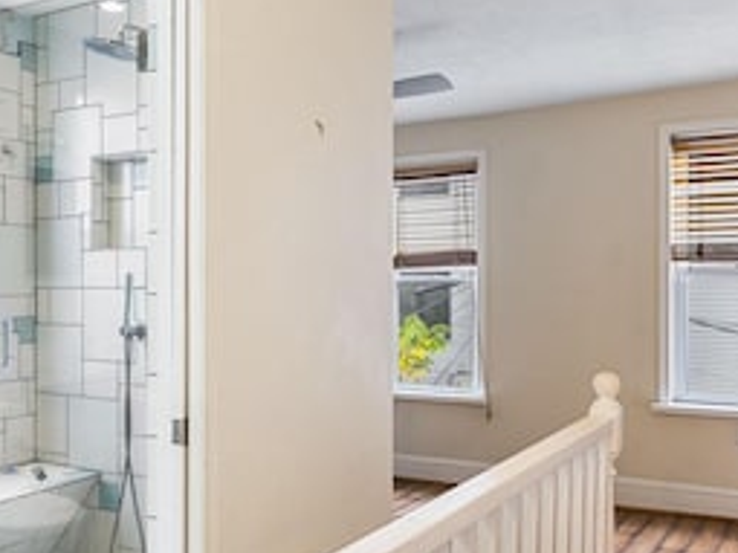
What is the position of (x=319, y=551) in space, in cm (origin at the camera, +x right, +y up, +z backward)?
(-13, -69, -226)

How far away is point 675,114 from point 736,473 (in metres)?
1.86

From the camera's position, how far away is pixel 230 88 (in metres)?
1.94

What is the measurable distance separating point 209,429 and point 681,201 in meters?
3.62

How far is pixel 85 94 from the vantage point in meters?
3.26

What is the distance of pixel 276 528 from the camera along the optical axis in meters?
2.09

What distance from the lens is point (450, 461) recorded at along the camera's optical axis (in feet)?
18.0

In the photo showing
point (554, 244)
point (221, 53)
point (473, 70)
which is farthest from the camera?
point (554, 244)

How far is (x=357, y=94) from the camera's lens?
248 cm

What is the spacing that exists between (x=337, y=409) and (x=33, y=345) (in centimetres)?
157

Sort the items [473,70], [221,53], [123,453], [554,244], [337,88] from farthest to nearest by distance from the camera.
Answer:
[554,244] → [473,70] → [123,453] → [337,88] → [221,53]

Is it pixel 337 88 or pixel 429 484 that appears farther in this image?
pixel 429 484

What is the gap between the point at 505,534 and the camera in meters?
1.52

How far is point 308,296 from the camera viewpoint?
2.24 meters

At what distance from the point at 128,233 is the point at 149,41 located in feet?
4.39

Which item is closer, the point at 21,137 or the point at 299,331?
the point at 299,331

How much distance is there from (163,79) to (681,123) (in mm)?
3592

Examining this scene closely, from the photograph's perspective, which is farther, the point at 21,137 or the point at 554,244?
the point at 554,244

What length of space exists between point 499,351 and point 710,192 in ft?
4.75

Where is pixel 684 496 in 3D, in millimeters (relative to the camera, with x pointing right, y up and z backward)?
(1611, -1134, -4779)

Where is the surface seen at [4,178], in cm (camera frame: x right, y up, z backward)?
(-140, 38, -327)

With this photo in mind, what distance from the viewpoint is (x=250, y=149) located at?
2.02 m

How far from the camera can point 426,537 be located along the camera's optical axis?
47.3 inches
